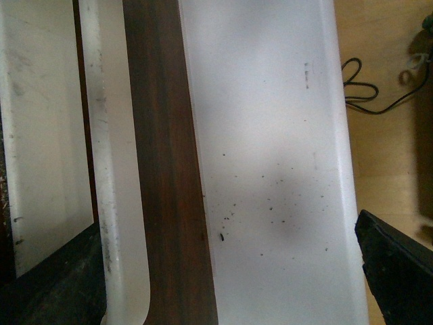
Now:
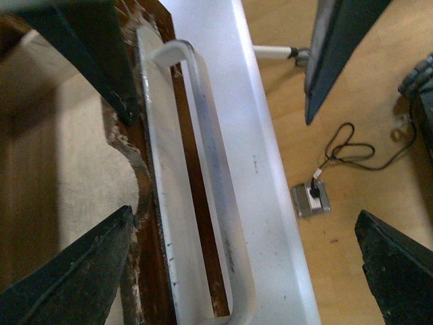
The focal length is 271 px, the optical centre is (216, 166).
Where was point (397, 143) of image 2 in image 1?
[403, 87]
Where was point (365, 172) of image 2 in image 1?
[362, 115]
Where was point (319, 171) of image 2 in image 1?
hidden
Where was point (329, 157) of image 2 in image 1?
hidden
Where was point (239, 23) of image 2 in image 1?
out of view
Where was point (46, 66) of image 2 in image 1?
out of view
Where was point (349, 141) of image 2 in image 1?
[352, 80]
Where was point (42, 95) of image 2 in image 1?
out of view
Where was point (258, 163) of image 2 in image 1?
[310, 75]
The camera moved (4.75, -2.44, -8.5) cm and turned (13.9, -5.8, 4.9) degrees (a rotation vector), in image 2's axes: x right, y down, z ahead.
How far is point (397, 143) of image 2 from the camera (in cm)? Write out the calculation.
In image 1: (403, 87)
Lens distortion: small
Corrected for the turn = (403, 87) rotated by (-13.9, 5.8, -4.9) degrees = (431, 134)
Disparity in x = 431 - 397 = 34 px
Pixels from centre = 431 - 216 = 215 px
Depth = (focal length * move right - pixels from centre * move ahead) / disparity = (271 * 4.75 - 215 * (-8.5)) / 34 = (1287.25 - (-1827.5)) / 34 = 3114.75 / 34 = 91.6 cm
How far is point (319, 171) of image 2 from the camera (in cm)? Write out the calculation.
In image 1: hidden, so can't triangulate
Estimated depth: about 102.5 cm
